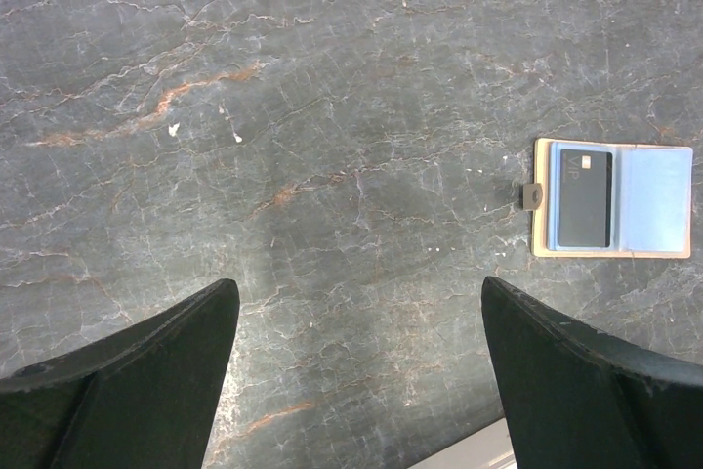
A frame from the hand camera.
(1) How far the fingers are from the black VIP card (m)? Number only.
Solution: 0.310
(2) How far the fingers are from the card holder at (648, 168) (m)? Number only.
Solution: 0.356
